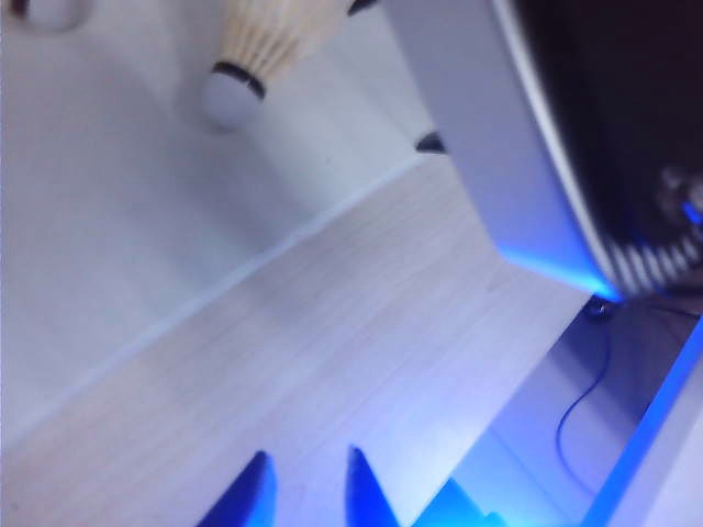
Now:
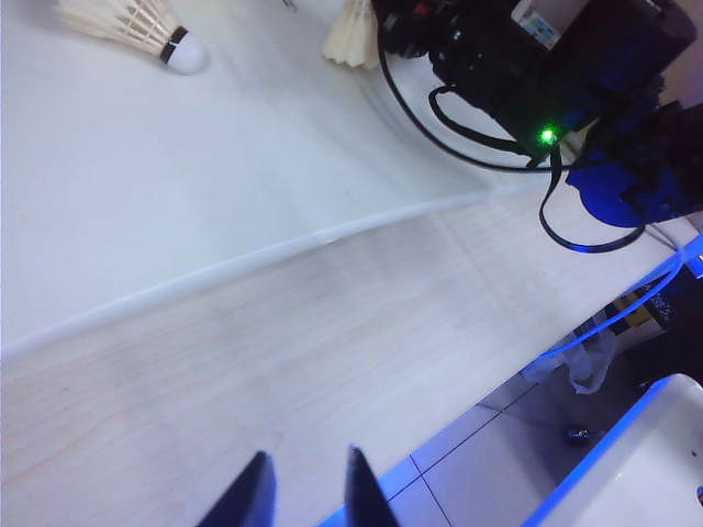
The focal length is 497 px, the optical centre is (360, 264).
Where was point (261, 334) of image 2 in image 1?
[252, 364]
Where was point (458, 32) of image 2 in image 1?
moved
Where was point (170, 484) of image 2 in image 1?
out of view
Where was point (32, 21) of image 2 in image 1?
out of view
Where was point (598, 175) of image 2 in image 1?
moved
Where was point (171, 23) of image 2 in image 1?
out of view
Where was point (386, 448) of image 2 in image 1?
[429, 467]
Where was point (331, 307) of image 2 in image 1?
[333, 305]
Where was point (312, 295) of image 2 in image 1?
[307, 295]
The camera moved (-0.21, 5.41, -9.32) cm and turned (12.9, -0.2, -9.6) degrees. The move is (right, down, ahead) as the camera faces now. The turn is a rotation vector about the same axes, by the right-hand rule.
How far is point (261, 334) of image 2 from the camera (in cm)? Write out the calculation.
Match in image 1: (252, 364)
Lens distortion: small
Without the rotation = (252, 364) rotated by (-12.9, 0.2, 9.6) degrees = (220, 466)
Shift in y = 466 - 334 = 132 px
Pixels from centre = 466 - 264 = 202 px
Depth = (focal length * move down - pixels from centre * move ahead) / shift = (497 * 5.41 - 202 * (-9.32)) / 132 = (2688.77 - (-1882.64)) / 132 = 4571.41 / 132 = 34.6 cm
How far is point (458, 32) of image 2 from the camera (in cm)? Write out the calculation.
Match in image 1: it moved, so can't triangulate
Depth by eye ≈ 33.5 cm
